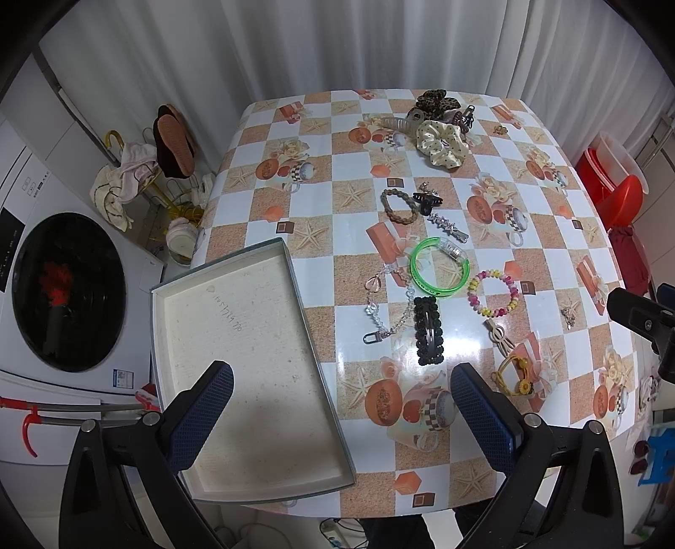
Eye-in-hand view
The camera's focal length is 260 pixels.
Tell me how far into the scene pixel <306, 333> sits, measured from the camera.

29.8 centimeters

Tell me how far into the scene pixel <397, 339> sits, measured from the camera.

29.1 centimeters

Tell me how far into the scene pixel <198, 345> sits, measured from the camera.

29.9 centimeters

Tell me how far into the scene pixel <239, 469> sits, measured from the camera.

24.4 centimeters

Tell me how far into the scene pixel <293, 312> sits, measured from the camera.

30.7 centimeters

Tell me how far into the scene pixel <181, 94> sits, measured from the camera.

53.4 centimeters

